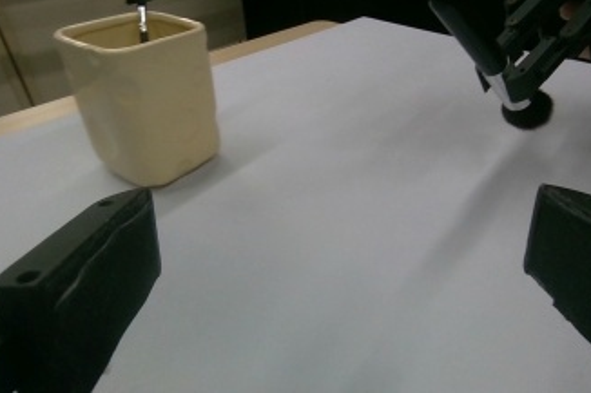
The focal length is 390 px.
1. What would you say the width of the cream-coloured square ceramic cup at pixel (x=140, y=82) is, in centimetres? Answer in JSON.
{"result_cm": 9.6}
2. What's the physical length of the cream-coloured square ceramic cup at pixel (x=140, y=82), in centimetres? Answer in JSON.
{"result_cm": 13.4}
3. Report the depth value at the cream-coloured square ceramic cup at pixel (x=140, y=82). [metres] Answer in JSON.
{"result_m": 0.247}
